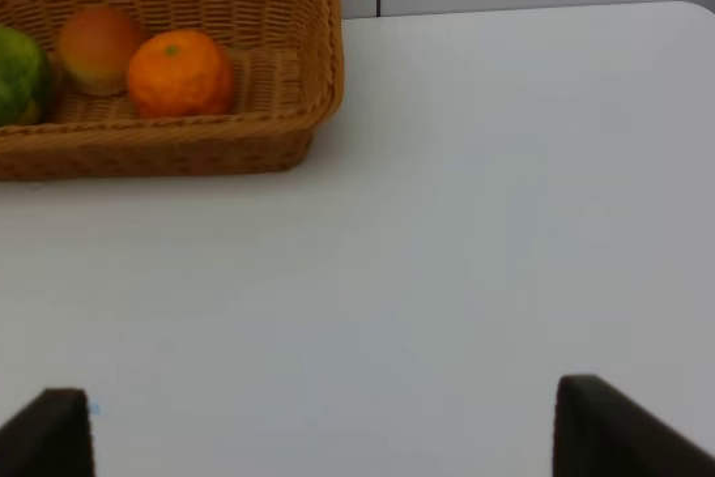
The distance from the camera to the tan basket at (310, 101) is 544 mm.
